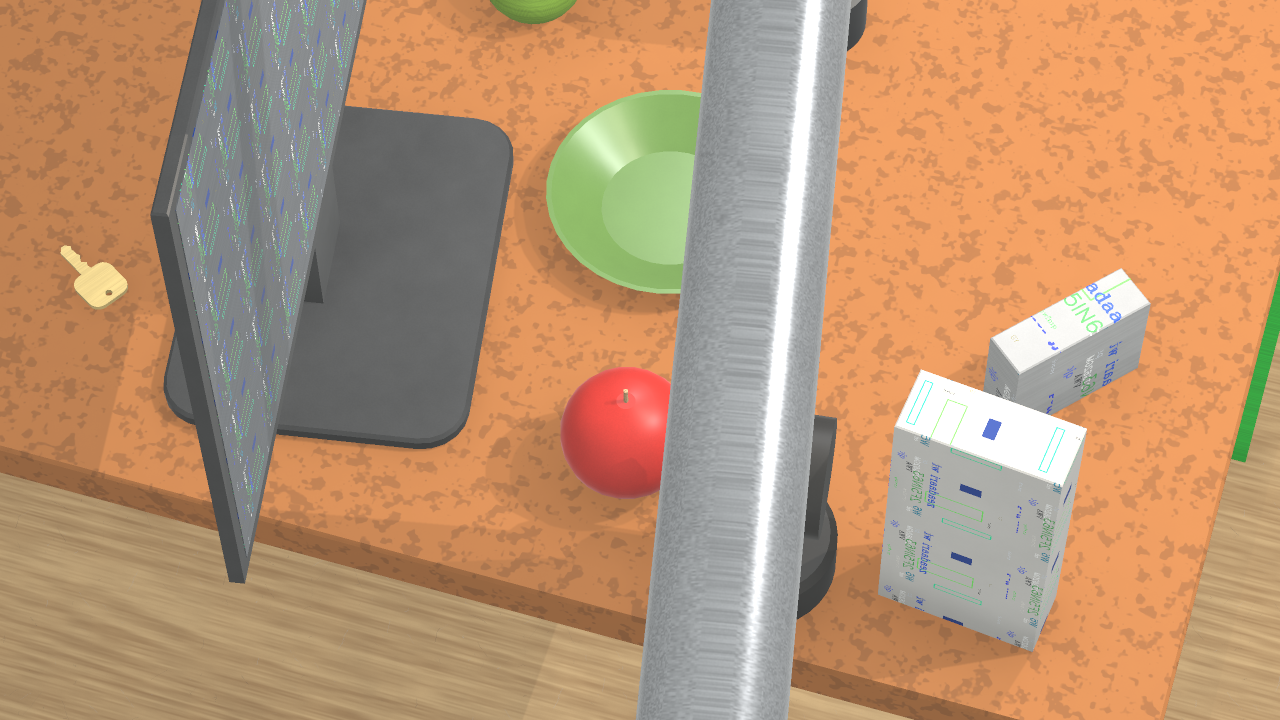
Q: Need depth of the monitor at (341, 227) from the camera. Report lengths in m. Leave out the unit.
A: 2.05
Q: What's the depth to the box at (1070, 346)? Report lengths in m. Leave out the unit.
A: 1.94
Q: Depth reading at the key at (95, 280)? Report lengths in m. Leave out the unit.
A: 2.05
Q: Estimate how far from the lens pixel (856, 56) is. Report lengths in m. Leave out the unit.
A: 2.13
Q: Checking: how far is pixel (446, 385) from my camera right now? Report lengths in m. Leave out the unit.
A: 2.00
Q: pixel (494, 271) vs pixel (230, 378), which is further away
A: pixel (494, 271)
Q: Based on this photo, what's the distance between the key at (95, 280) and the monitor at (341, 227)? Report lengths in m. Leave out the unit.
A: 0.14
